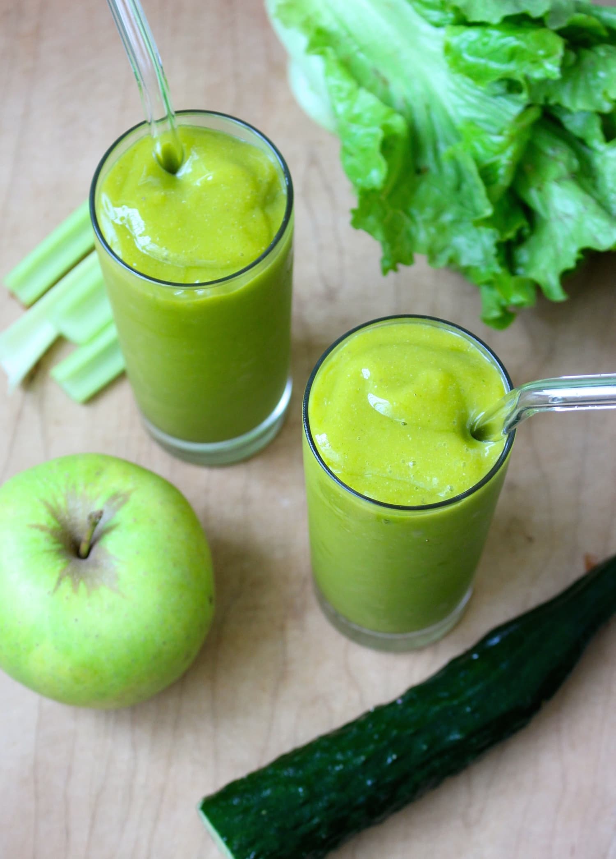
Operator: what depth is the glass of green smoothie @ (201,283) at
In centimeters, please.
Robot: 47.2 cm
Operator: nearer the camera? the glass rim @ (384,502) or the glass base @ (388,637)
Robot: the glass rim
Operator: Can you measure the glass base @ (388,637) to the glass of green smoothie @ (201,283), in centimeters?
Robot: 15.3 cm
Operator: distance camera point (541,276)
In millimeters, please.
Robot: 551 mm
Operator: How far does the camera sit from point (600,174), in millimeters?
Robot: 540 mm
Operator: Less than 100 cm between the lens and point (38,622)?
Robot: yes
